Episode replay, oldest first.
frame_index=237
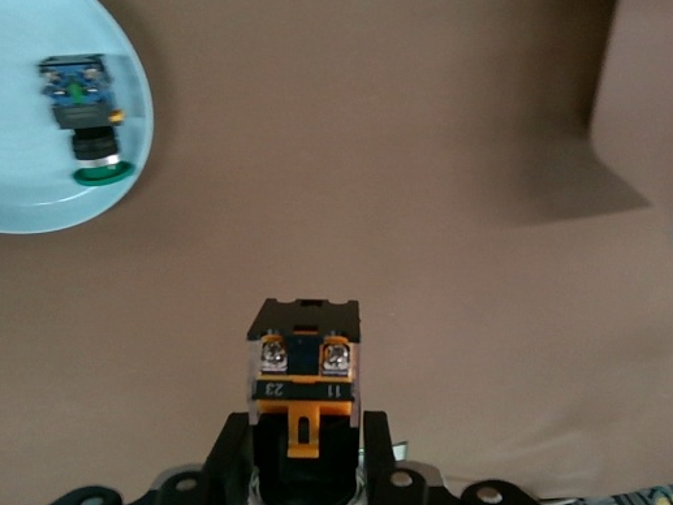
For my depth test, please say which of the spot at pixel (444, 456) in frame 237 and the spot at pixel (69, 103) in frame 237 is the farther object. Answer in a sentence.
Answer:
I'd go with the spot at pixel (444, 456) in frame 237.
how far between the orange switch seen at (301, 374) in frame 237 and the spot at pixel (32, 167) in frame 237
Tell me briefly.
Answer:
Looks like 0.310m.
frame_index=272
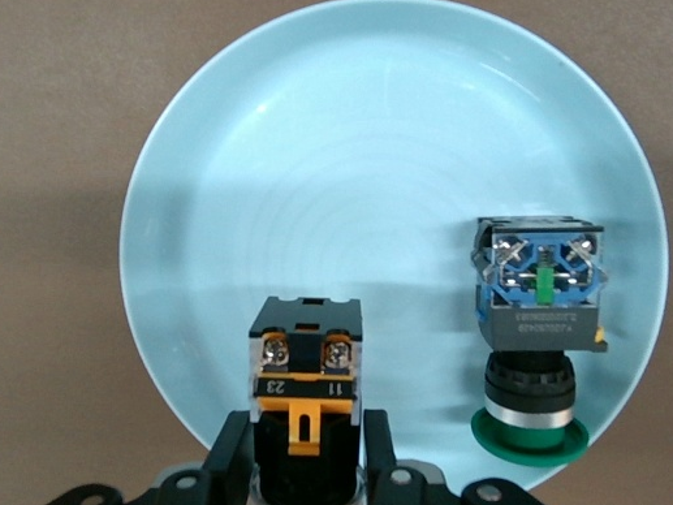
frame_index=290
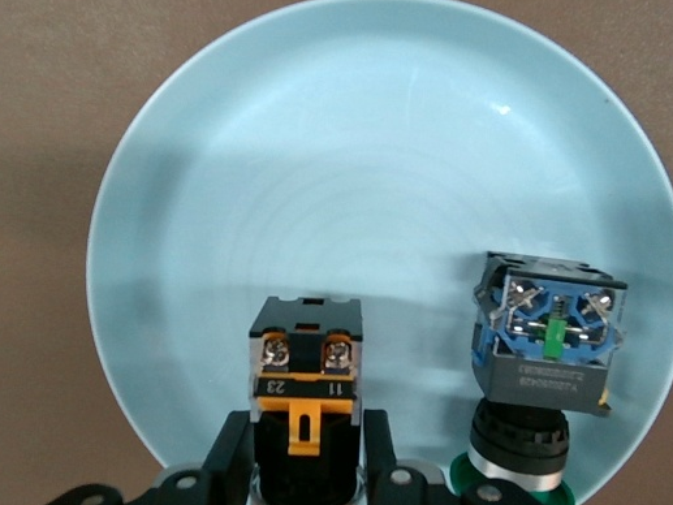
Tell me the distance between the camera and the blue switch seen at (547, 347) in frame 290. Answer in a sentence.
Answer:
I'd estimate 0.140m.
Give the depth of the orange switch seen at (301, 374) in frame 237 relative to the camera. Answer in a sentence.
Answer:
The orange switch seen at (301, 374) in frame 237 sits about 0.129m away.
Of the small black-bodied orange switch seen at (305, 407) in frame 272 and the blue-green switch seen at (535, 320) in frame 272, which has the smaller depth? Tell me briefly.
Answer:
The small black-bodied orange switch, it seems.
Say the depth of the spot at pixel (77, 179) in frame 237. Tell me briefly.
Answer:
0.331m.
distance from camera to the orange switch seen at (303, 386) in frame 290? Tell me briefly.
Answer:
0.128m, roughly.
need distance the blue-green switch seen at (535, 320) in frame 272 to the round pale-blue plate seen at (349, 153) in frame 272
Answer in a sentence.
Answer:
It's about 0.083m.
